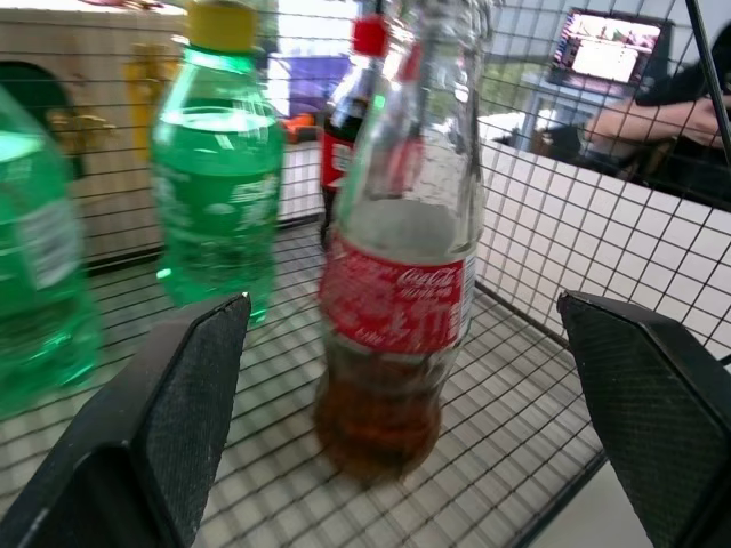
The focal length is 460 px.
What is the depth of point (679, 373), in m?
0.065
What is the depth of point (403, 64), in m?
0.124
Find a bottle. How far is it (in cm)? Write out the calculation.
Location: (217, 131)
Edges: (152, 155), (281, 165)
Size in pixels = sqrt((281 - 152)**2 + (165 - 155)**2) = 129 px
Real size ~ 5.6 cm
Distance from the camera = focal length * real size / size in pixels = 460 * 5.6 / 129 = 20.0 cm
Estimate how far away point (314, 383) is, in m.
0.230
